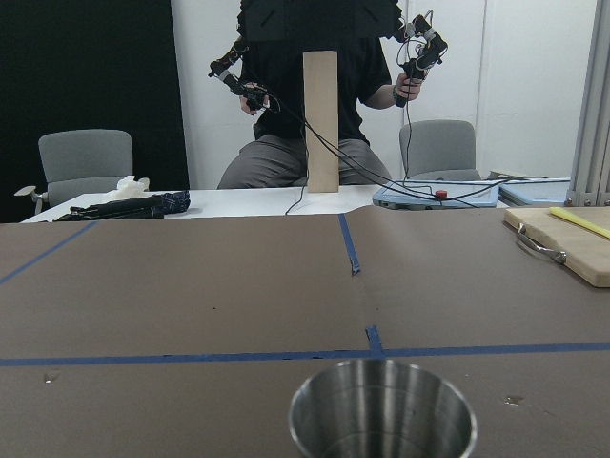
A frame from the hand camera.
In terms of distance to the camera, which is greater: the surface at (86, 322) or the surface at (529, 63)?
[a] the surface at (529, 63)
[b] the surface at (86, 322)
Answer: a
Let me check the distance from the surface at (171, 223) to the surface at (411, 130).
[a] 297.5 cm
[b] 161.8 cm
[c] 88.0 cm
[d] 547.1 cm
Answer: b
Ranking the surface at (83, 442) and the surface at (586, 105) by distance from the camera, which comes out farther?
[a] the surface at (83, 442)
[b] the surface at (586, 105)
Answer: b
